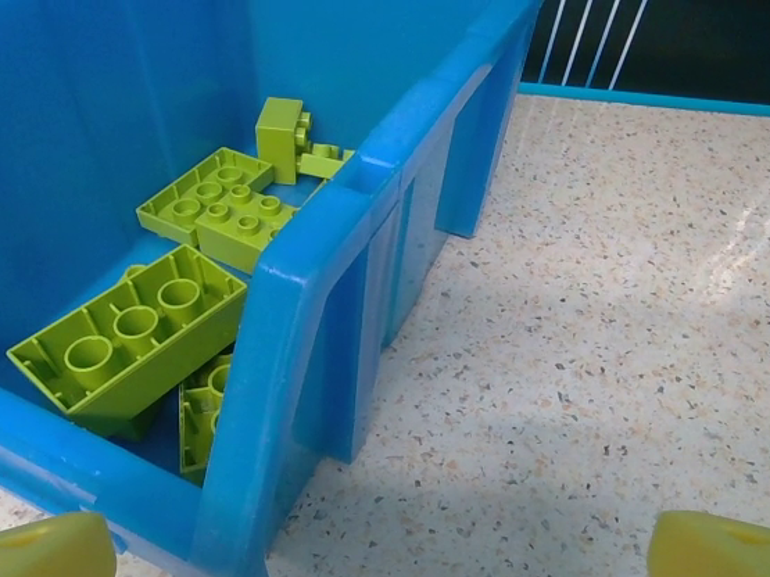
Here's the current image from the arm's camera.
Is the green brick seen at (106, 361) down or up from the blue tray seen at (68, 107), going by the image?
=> down
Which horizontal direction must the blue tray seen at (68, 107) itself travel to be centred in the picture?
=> right
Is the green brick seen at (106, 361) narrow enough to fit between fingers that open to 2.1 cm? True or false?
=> False.
